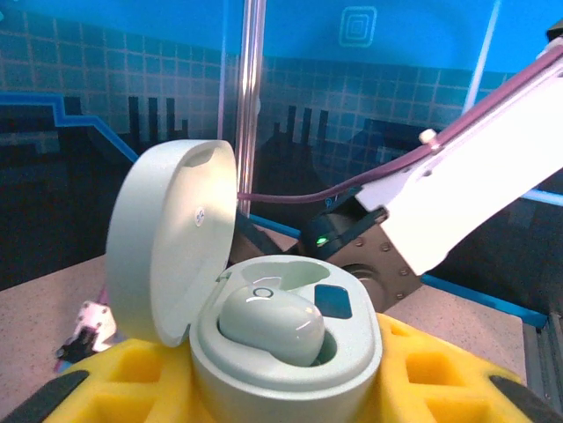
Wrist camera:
Query: From this vantage point, how far off is the open mint pebble-shaped charging case seen at (176, 247)? Round it. Say it as you would aloud.
Result: Seven centimetres
Query: Identify whichever of pixel (408, 106) and pixel (66, 182) lies farther from the camera.
Result: Pixel (408, 106)
Query: Determine whether pixel (185, 241) is located at a distance greater than 20 centimetres from the camera.
Result: No
Query: Which object lies further away from the lens, pixel (38, 318) or pixel (180, 176)?
Result: Pixel (38, 318)
Query: In this photo, does pixel (246, 149) lie less than 40 centimetres from the point the shot was taken from?
Result: No
Query: How far is the open mint pebble-shaped charging case seen at (176, 247) located from pixel (246, 149)? Round it. Say it as you would aloud.
Result: Eighty-five centimetres
Query: how far away is pixel (39, 382) from the camera in this shot
Round it. Say it as you would aloud.
Result: Thirty-eight centimetres
